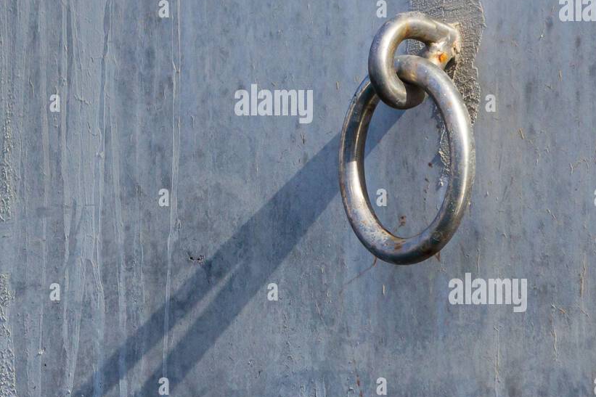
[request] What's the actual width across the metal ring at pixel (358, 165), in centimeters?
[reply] 9.5 cm.
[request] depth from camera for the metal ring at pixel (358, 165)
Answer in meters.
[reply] 0.763 m.
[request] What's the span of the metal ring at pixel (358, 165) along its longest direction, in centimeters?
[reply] 14.5 cm.
